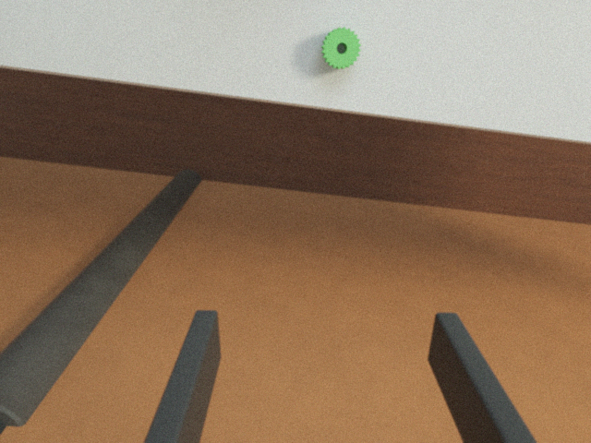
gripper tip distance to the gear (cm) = 23.0
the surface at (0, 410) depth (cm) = 39.5
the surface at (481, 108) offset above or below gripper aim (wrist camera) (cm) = 4.4 up
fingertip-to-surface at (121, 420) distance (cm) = 39.9
